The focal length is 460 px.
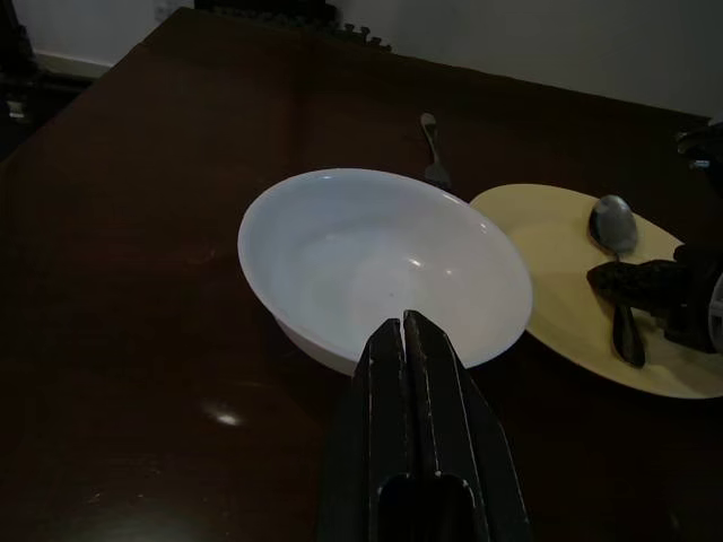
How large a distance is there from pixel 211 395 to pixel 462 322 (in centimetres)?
13.0

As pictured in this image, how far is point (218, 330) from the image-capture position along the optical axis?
23.0 centimetres

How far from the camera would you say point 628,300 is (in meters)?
0.294

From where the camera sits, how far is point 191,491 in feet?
0.568

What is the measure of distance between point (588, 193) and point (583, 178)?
0.029 m

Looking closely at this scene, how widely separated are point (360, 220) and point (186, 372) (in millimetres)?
131

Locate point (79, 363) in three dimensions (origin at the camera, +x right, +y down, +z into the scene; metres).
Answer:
(-0.125, 0.040, 0.201)

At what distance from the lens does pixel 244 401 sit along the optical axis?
8.04 inches

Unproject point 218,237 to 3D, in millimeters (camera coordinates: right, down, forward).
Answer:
(-90, -20, 282)

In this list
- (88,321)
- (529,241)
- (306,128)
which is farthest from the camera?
(306,128)

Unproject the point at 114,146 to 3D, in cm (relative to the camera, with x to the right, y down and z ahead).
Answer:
(-18.1, -9.0, 33.2)

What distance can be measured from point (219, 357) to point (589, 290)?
244mm

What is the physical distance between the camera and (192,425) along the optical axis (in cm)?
19.2

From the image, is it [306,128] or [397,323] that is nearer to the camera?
[397,323]

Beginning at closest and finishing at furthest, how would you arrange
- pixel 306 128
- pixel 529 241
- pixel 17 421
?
pixel 17 421, pixel 529 241, pixel 306 128

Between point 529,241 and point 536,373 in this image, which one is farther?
point 529,241

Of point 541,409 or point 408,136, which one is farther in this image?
point 408,136

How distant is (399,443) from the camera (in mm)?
69

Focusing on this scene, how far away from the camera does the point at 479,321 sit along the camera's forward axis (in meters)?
0.243

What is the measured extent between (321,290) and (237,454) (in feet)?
0.313

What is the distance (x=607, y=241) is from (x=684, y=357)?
0.109 m

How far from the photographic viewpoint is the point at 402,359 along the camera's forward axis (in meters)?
0.086

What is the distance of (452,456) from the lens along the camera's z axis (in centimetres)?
6.7
